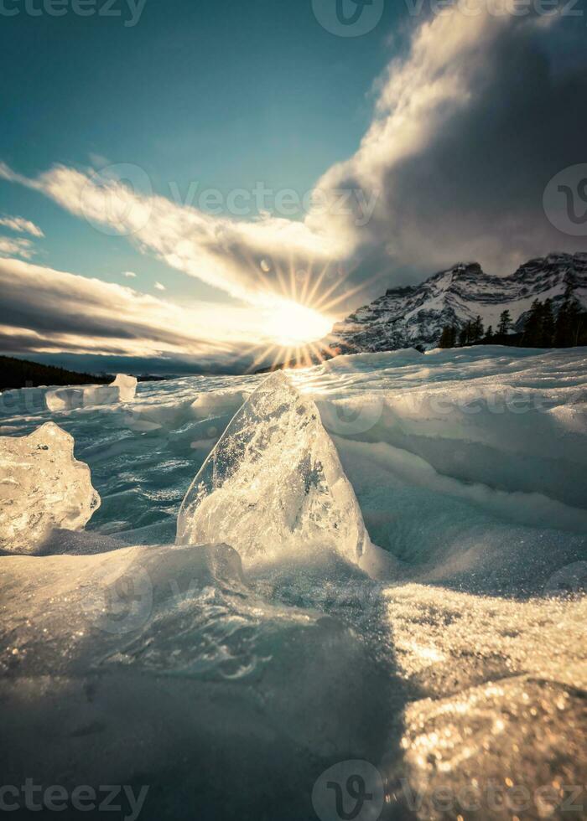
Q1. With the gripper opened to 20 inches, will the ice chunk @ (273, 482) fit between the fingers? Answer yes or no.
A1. yes

